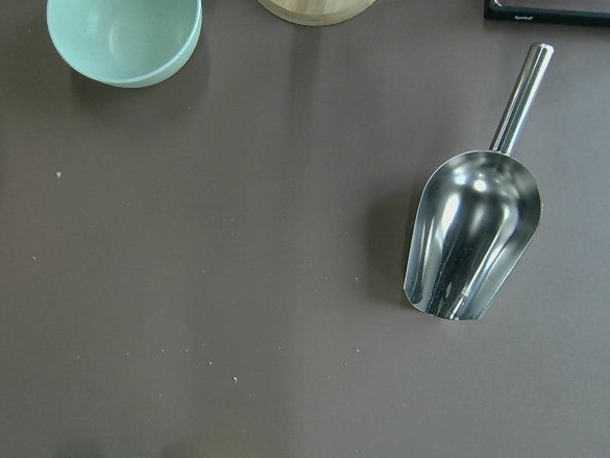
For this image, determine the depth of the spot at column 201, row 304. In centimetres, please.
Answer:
Somewhere near 44.2 cm.
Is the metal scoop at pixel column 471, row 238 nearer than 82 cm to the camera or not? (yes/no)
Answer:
Yes.
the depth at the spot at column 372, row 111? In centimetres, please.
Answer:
Approximately 44.8 cm.
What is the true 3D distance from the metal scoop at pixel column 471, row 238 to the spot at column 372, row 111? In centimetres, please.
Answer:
Best guess: 14.7 cm.
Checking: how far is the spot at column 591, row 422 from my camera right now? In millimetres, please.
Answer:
Looks like 414 mm.
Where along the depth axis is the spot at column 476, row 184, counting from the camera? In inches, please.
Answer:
16.3 in.
